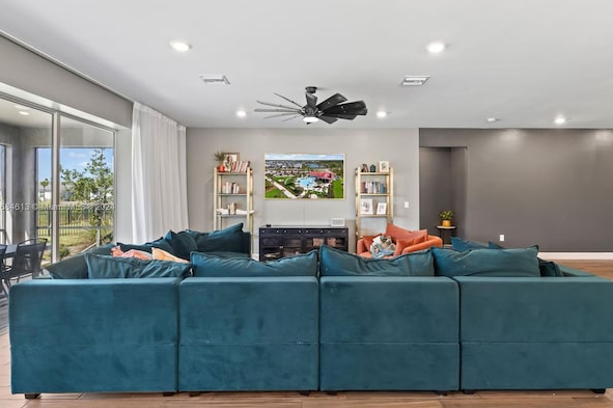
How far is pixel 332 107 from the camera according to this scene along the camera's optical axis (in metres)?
4.04

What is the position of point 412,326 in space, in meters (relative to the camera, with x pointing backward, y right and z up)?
(-2.18, 0.63, -0.73)

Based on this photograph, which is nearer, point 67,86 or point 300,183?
point 67,86

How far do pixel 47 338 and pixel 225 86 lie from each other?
10.3 feet

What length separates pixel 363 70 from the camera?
3744 mm

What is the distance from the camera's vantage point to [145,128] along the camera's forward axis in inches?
211

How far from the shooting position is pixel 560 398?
2.17m

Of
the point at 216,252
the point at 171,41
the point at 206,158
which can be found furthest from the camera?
the point at 206,158

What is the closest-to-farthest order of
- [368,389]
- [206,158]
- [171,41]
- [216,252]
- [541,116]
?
1. [368,389]
2. [171,41]
3. [216,252]
4. [541,116]
5. [206,158]

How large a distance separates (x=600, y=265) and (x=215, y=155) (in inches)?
289

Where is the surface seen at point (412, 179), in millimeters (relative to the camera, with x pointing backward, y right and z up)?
(-7107, 2048, 480)

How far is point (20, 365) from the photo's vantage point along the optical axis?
2.16m

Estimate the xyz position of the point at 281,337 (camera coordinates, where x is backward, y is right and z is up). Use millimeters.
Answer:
(-2187, -146, -793)

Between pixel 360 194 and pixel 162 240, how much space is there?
3868mm

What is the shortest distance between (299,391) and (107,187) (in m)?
4.22

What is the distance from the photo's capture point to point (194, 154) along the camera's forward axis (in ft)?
23.5

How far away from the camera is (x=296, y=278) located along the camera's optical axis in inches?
88.4

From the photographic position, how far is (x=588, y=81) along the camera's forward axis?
412cm

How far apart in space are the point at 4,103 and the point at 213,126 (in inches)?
143

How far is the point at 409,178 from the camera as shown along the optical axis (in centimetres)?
711

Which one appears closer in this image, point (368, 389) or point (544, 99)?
point (368, 389)

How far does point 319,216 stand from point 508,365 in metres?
5.10

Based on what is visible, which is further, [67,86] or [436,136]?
[436,136]
